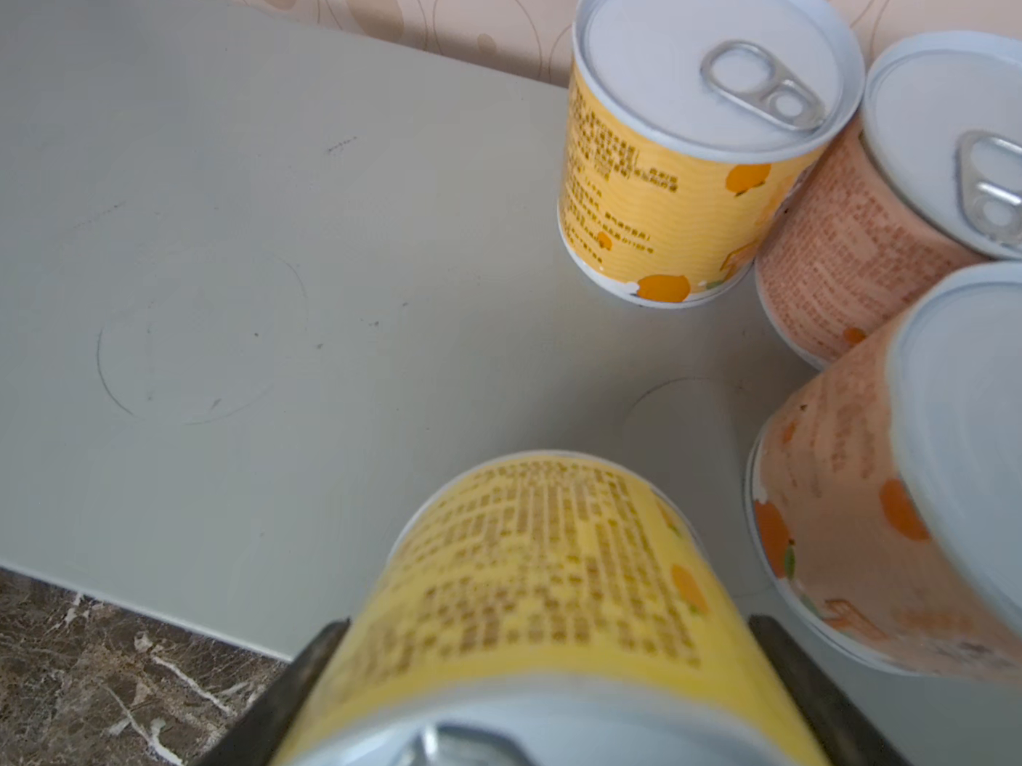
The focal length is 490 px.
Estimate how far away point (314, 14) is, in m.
0.47
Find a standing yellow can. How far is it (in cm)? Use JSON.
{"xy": [693, 163], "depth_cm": 11.3}
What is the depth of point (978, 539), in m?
0.08
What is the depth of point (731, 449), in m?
0.14
